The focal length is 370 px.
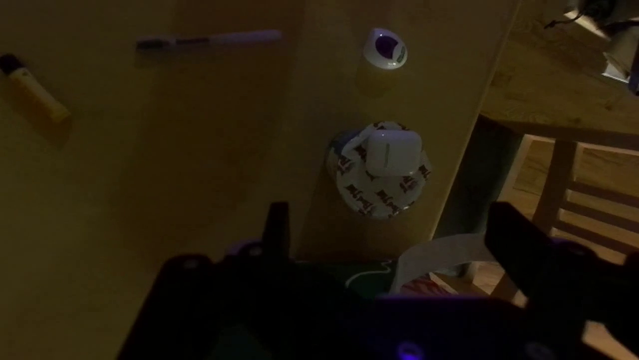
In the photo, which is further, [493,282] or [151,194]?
[493,282]

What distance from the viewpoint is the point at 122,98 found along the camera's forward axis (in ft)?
1.200

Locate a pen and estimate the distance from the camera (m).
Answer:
[215, 40], 0.376 m

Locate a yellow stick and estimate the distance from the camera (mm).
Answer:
(39, 94), 336 mm

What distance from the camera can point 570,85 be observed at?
151.2 centimetres

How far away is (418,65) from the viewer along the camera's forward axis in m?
0.441

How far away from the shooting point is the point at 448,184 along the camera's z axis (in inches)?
18.95

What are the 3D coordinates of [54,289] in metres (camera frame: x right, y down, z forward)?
(-0.282, 0.114, 0.387)

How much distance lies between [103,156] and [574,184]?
2.941ft

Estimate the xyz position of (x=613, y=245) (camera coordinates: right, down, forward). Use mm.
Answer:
(593, 131, 744)

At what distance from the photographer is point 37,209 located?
1.204 feet

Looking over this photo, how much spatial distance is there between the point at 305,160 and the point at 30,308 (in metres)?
0.329

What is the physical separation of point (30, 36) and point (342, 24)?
11.90 inches

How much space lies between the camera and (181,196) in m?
0.399

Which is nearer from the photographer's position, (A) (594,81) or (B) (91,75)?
(B) (91,75)

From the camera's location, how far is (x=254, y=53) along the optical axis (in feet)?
1.279

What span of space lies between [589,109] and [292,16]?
1663mm

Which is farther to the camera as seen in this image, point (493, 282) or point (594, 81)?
point (594, 81)

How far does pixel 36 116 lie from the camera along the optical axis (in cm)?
35.0

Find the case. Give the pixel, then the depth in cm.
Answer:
(395, 151), 34.4 cm
